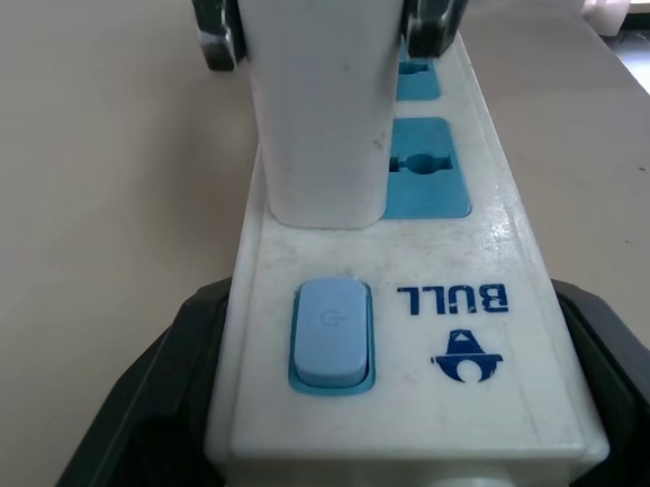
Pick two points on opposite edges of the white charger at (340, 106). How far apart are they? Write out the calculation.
Actual size ≈ 2.2 cm
Endpoints: (254, 106), (394, 106)
Apparent size = 394 - 254 = 140 px
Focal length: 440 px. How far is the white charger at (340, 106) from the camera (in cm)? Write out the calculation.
Depth = focal length × actual size / apparent size = 440 × 2.2 / 140 = 6.9 cm
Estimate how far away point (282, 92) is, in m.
0.063
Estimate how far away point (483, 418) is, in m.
0.063
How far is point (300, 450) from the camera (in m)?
0.060
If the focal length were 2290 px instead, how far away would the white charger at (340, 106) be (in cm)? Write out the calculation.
Depth = focal length × actual size / apparent size = 2290 × 2.2 / 140 = 36.0 cm
